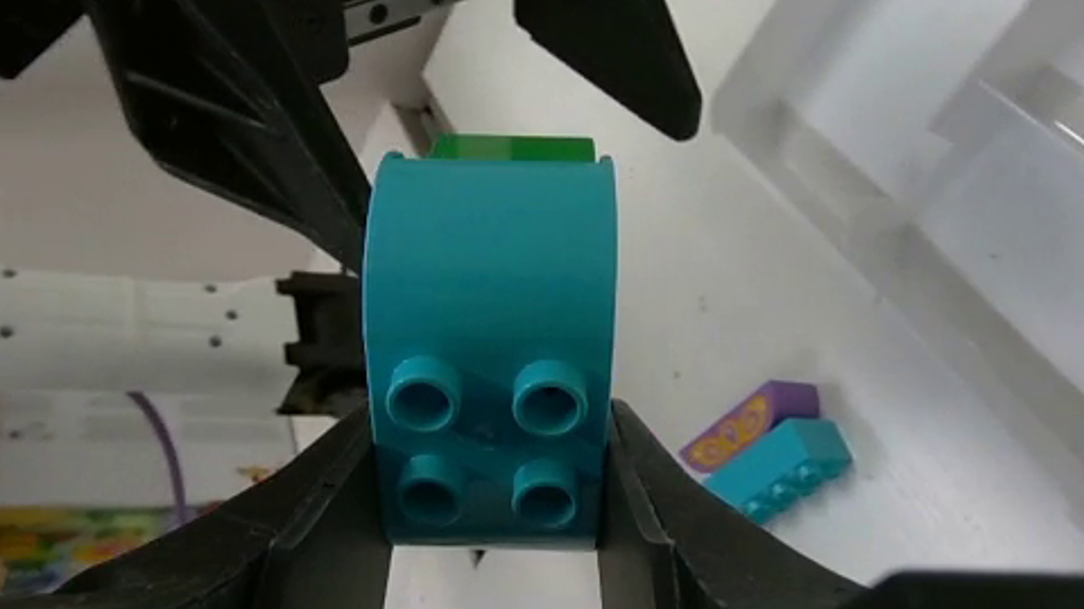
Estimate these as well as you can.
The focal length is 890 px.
Does the cyan lego @ x=489, y=281 measure less than 3 inches from side to side?
=> yes
Which sits in front relative to the camera, the cyan lego @ x=489, y=281 or the purple lego @ x=779, y=401?
=> cyan lego
Estimate, in the real 3D scene, the distance from the cyan lego @ x=489, y=281 to the purple lego @ x=779, y=401. Answer in inches. Leave out the unit.
=> 11.8
What is the real-world size of the cyan lego @ x=489, y=281 at its longest (inches)? Leave out the unit.
=> 2.1
